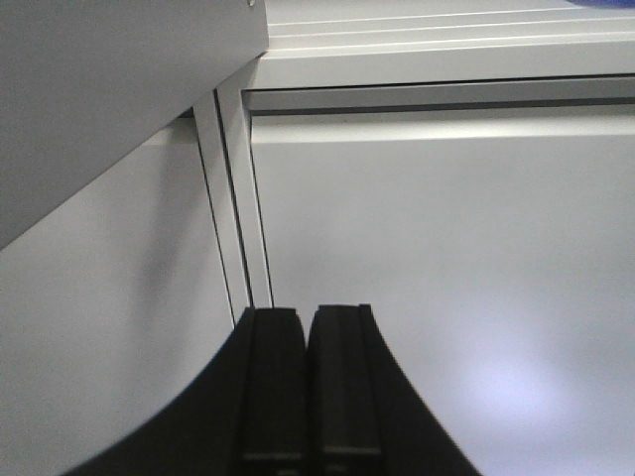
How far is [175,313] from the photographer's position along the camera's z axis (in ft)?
1.708

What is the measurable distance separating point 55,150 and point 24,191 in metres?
0.019

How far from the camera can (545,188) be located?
400 mm

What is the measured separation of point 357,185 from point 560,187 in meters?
0.162

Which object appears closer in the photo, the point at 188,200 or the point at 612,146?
the point at 612,146

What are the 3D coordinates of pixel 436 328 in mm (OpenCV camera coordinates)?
(130, 112, 489)

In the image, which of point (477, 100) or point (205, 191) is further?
point (205, 191)

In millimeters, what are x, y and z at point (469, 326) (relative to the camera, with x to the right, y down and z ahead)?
(161, 108, 483)

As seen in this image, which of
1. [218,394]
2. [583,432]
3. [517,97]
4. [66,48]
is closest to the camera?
[218,394]

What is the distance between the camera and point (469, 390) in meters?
0.531

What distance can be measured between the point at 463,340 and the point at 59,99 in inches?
17.08

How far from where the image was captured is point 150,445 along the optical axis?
67mm

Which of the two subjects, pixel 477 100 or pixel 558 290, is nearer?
pixel 477 100

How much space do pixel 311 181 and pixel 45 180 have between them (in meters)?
0.263

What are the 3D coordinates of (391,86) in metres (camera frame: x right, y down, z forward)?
(0.065, -0.100, 0.376)

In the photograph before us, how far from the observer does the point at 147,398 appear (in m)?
0.602

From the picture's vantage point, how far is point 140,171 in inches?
17.16

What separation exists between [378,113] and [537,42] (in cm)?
12.1

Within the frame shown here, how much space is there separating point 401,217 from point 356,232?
42 mm

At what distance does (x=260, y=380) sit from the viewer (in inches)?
3.38

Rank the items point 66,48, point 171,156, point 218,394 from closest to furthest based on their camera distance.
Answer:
point 218,394
point 66,48
point 171,156

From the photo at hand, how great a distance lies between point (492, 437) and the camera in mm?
571

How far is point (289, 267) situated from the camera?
0.472 meters
